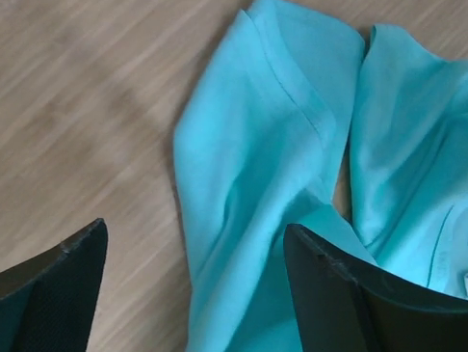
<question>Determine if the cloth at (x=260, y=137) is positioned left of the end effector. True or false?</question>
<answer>False</answer>
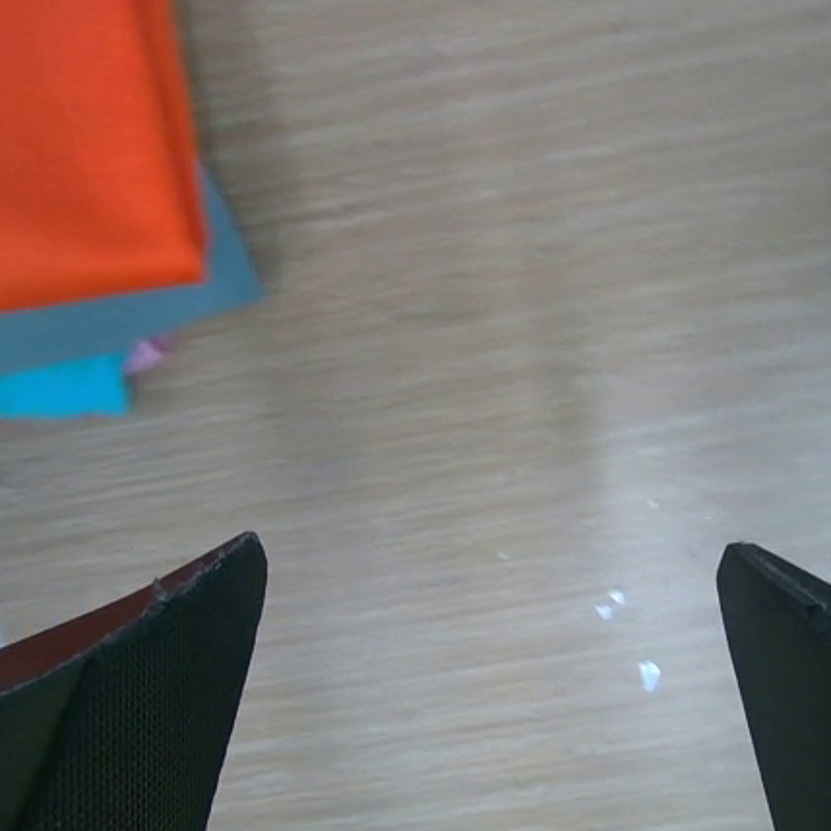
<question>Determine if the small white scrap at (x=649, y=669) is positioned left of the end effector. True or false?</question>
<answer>False</answer>
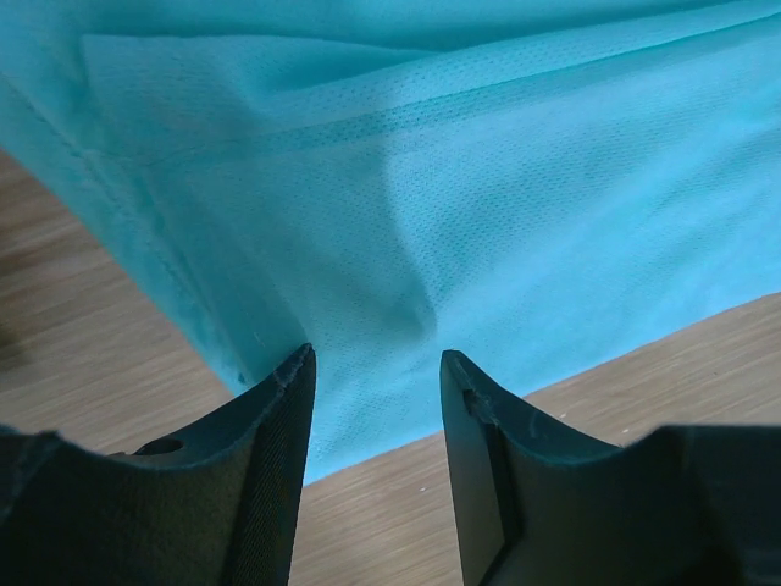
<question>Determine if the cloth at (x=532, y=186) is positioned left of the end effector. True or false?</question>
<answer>False</answer>
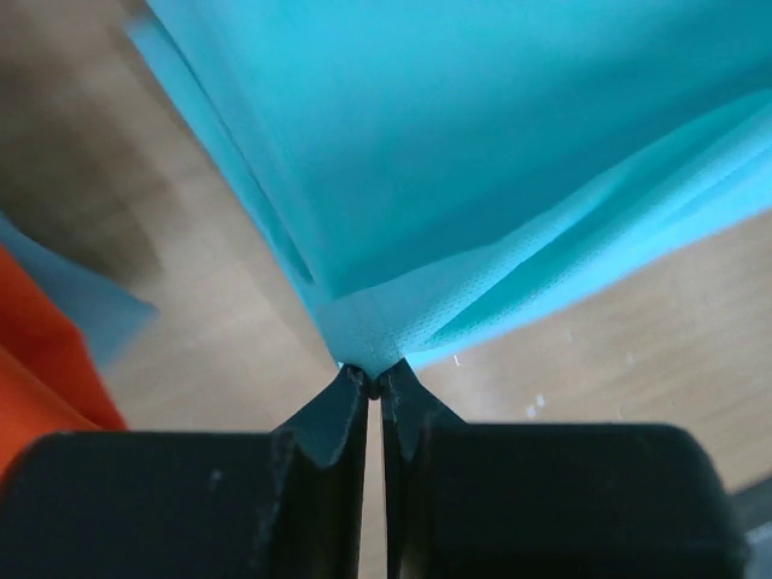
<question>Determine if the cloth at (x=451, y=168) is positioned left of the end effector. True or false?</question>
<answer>False</answer>
